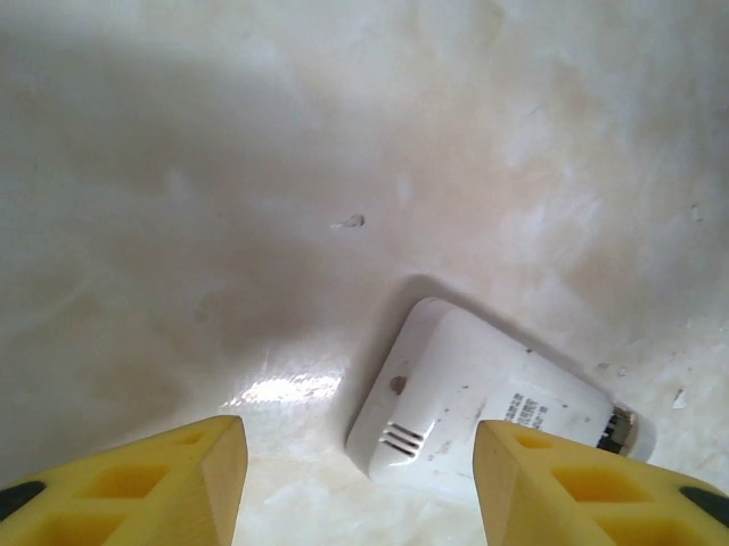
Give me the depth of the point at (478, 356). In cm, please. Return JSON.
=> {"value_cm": 12.5}
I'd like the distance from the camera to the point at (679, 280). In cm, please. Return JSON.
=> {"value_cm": 20.7}
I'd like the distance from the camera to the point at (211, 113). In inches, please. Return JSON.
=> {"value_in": 3.7}
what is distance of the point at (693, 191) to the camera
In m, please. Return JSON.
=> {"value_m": 0.199}
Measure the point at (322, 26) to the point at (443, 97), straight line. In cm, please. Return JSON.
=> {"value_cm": 3.9}
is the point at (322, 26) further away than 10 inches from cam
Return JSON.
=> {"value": false}
